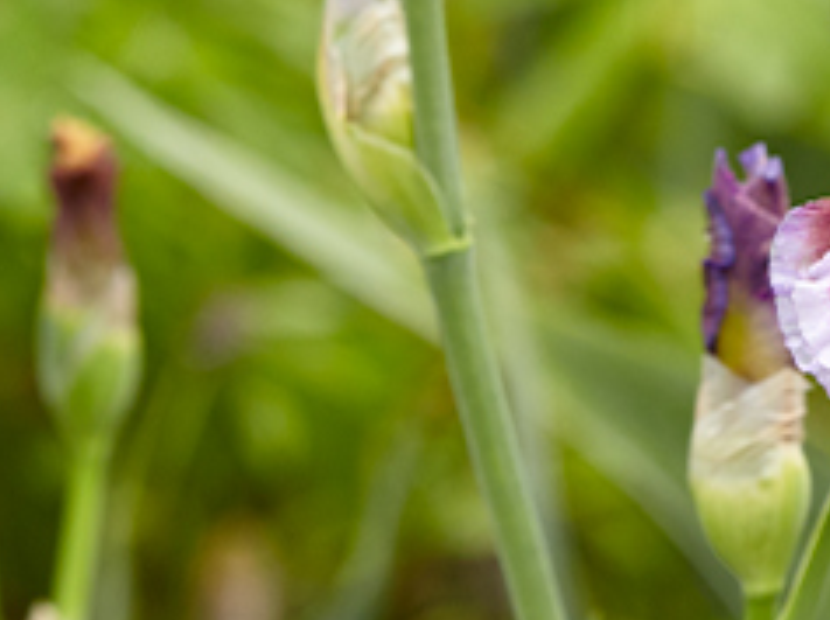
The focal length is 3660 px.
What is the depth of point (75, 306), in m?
0.894
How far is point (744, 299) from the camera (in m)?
0.773
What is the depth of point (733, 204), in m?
0.772
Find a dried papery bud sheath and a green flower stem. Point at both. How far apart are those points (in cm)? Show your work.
Dried papery bud sheath: at (747, 387), depth: about 78.0 cm
Green flower stem: at (471, 310), depth: about 75.1 cm
Difference across the image: about 6.0 cm
Depth difference = 78.0 - 75.1 = 2.9 cm
Total distance = sqrt(difference across the image^2 + depth difference^2) = sqrt(6.0^2 + 2.9^2) = 6.7 cm
